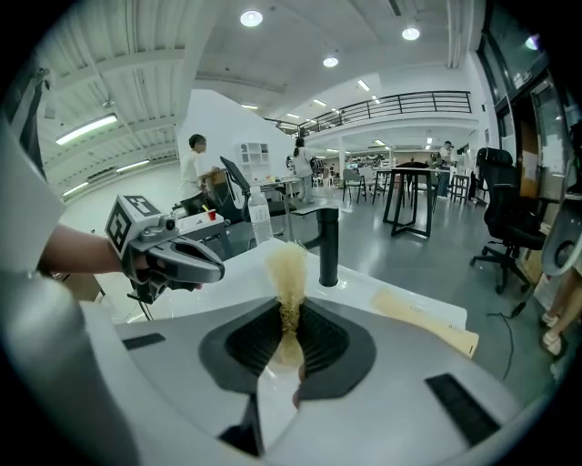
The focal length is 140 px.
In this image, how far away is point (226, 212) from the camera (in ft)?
8.221

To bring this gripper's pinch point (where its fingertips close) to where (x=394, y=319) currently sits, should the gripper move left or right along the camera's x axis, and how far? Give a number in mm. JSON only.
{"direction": "right", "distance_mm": 190}

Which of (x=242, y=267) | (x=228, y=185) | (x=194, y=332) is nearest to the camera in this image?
(x=194, y=332)

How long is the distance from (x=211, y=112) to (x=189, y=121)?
679 millimetres

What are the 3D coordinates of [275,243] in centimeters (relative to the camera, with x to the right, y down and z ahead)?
(-5.9, 5.2, 49.7)

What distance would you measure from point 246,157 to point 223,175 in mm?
1699

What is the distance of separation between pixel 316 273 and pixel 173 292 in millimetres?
431

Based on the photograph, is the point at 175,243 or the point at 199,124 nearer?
the point at 175,243

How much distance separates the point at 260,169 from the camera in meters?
3.994

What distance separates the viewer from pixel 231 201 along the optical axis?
2488mm

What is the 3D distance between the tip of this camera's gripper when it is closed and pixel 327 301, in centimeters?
20.4

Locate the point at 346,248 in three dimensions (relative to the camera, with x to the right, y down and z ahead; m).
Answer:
(0.569, 0.191, 1.341)

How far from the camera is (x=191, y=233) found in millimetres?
912

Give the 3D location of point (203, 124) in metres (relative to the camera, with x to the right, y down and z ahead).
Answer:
(-1.977, -2.362, 2.323)

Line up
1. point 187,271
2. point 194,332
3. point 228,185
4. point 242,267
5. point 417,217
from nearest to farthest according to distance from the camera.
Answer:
point 187,271
point 194,332
point 242,267
point 417,217
point 228,185

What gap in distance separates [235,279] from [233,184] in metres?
2.539

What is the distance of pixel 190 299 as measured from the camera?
0.298m

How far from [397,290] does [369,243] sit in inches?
50.24

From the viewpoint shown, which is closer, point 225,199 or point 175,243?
point 175,243

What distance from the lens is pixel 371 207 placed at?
2495mm

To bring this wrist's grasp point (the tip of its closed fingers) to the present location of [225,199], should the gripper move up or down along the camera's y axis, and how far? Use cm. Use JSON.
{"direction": "up", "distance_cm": 61.0}

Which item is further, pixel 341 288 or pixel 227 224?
pixel 227 224

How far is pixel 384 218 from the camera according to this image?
1.720 m

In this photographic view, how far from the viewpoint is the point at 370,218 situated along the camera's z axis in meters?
1.966

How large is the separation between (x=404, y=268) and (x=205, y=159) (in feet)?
12.426

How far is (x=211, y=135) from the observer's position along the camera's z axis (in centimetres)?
256.8

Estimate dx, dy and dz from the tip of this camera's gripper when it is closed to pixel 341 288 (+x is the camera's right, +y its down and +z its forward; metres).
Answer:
(0.119, 0.080, 0.175)
